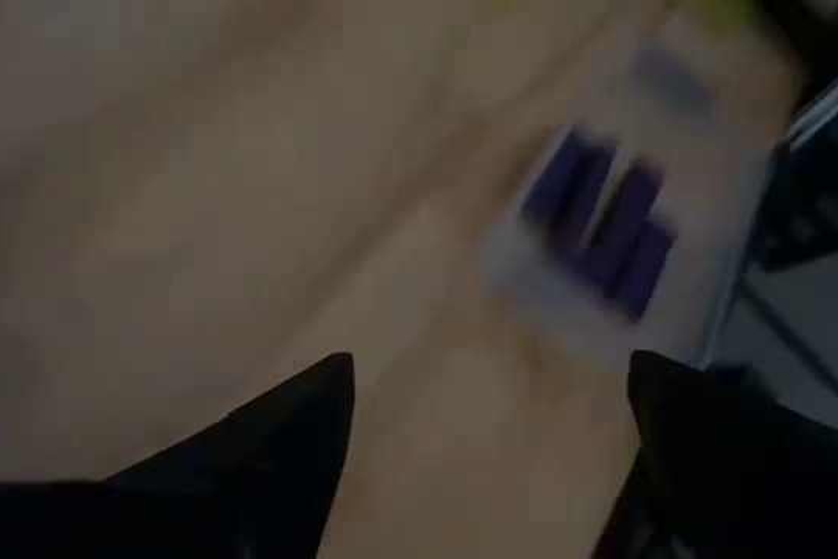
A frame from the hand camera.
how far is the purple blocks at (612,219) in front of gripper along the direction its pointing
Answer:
Approx. 238 mm.
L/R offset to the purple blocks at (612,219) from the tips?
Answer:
102 mm right.
